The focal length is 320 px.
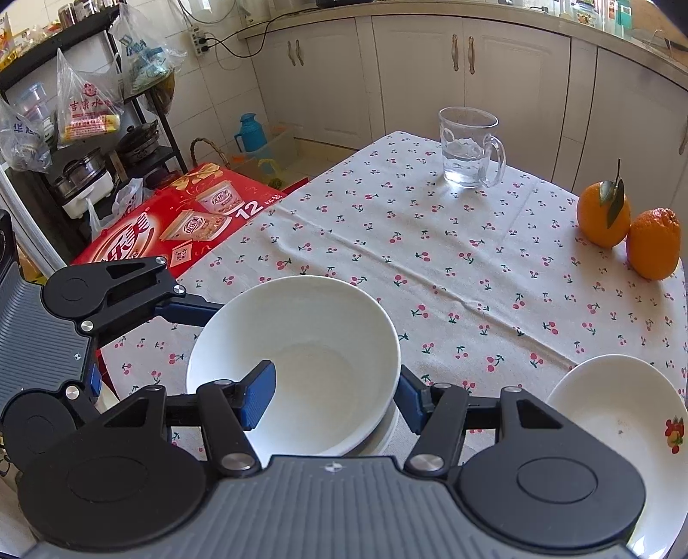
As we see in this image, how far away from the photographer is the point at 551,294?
26.9cm

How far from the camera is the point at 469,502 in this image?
45 mm

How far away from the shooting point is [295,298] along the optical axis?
6.73 inches

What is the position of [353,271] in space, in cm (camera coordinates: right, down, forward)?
(2.1, -2.5, 32.7)

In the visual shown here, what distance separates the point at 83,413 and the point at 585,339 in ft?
1.222

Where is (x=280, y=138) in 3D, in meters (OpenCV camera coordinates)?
(-0.289, -0.857, 1.590)

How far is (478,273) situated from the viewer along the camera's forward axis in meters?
0.302

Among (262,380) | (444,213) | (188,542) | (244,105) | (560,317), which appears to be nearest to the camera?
(188,542)

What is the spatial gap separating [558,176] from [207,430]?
4.059ft

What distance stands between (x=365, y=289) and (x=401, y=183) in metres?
0.199

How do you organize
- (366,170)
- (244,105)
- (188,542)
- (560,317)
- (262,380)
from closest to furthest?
(188,542), (262,380), (560,317), (366,170), (244,105)

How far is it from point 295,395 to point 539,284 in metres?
0.267

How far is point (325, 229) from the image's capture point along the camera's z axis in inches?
14.86

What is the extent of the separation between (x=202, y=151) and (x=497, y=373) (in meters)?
1.751

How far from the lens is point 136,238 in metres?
0.508

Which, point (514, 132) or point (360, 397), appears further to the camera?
point (514, 132)

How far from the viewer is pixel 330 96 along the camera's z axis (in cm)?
133.6

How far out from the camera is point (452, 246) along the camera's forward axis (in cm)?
33.0

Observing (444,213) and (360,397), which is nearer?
(360,397)

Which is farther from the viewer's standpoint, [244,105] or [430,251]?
[244,105]

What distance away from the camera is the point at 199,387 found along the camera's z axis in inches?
3.71

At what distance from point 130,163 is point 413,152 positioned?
4.196 ft

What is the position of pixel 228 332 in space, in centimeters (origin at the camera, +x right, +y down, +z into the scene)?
(-5.5, 1.9, 16.3)
